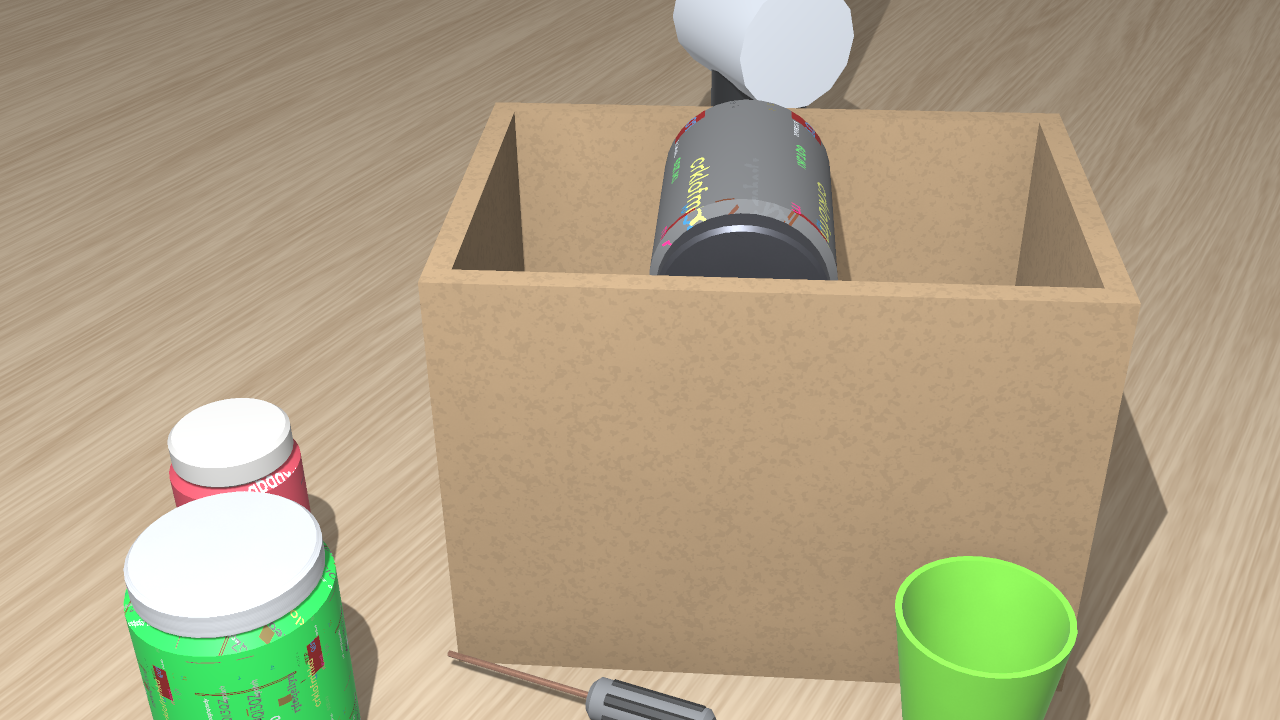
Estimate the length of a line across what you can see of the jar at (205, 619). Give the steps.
True size ≈ 8.7 cm
Opposite edges: (129, 632), (340, 598)
Size in the image = √((340 - 129)² + (632 - 598)²) = 214 px
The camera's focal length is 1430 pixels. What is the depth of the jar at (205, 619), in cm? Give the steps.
Depth = focal length · true size / size in the image = 1430 · 8.7 / 214 = 58.1 cm
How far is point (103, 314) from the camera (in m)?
1.022
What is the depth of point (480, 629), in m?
0.710
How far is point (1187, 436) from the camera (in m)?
0.880
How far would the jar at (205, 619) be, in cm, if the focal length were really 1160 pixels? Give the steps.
Depth = focal length · true size / size in the image = 1160 · 8.7 / 214 = 47.2 cm
